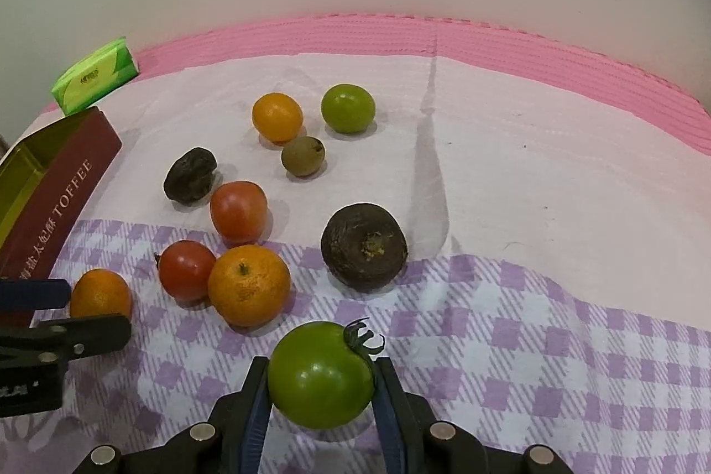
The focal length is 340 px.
If a tool must reach the green tissue pack from the side facing the green fruit near (x=303, y=154), is that left or right, from the camera's view?
Answer: right
Suppose the green tissue pack moved straight down the image without any sideways drift. Would it end up in the left half of the frame?
Answer: yes
First claim: the green tissue pack is nearer the camera than the dark wrinkled fruit near (x=365, y=251). Second claim: the dark wrinkled fruit near (x=365, y=251) is nearer the camera than the green tissue pack. Which is false, the first claim or the second claim?
Answer: the first claim
Measuring in pixels up from the bottom edge of the photo, is the green fruit near (x=303, y=154) at a greater height than the green tissue pack?
Answer: no
